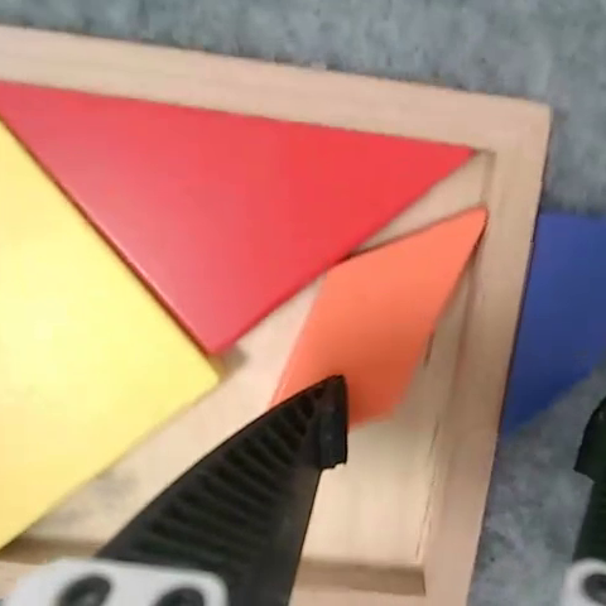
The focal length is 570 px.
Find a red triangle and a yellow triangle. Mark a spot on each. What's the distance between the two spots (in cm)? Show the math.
Red triangle: pixel (227, 208), depth ≈ 11.6 cm
Yellow triangle: pixel (87, 365), depth ≈ 12.5 cm
Gap across the image ≈ 4.6 cm
Depth gap = 12.5 - 11.6 = 0.9 cm
Total distance = √(gap across the image² + depth gap²) = √(4.6² + 0.9²) = 4.7 cm
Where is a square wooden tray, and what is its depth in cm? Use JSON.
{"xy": [393, 533], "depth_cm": 14.2}
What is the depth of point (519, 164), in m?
0.118
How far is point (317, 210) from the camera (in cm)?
11.7
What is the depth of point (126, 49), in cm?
11.1
